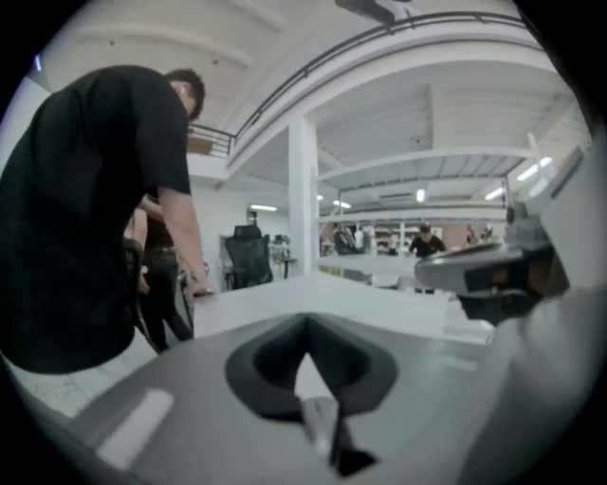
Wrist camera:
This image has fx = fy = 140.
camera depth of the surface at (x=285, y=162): 9.3 feet
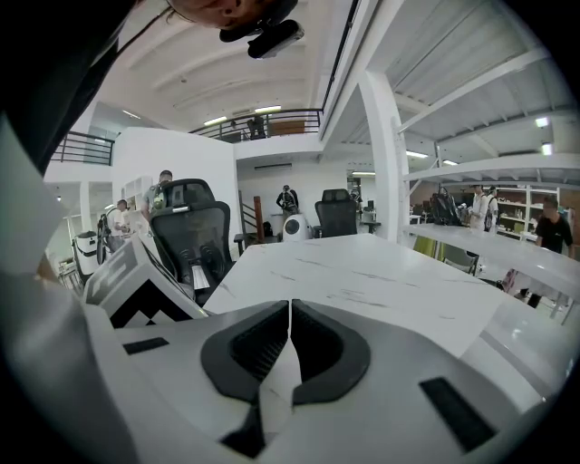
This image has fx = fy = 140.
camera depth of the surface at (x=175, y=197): 1.9 feet
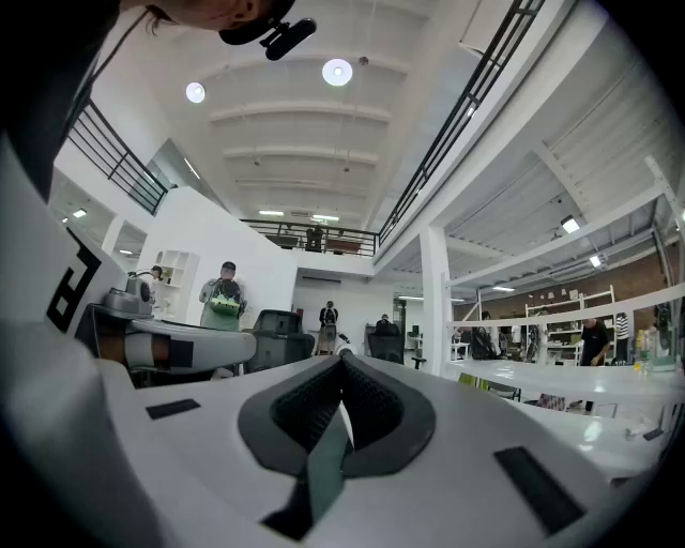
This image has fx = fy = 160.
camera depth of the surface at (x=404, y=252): 9.3 feet
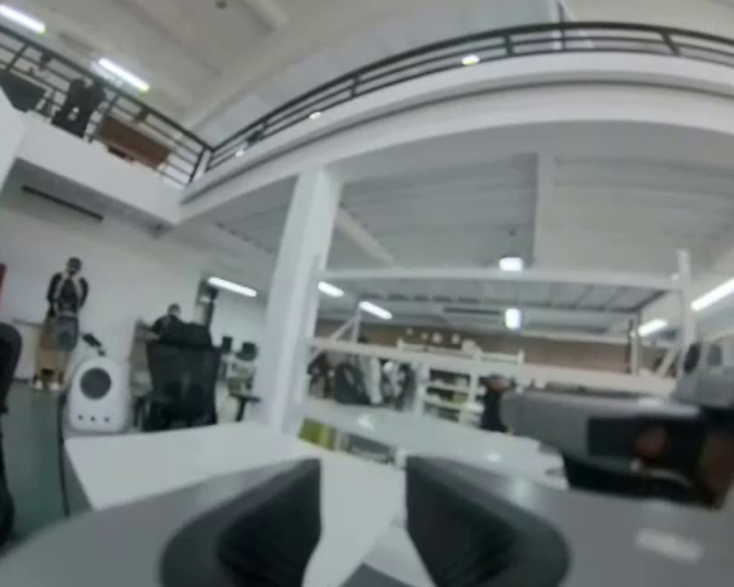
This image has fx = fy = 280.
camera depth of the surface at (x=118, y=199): 8.1 feet
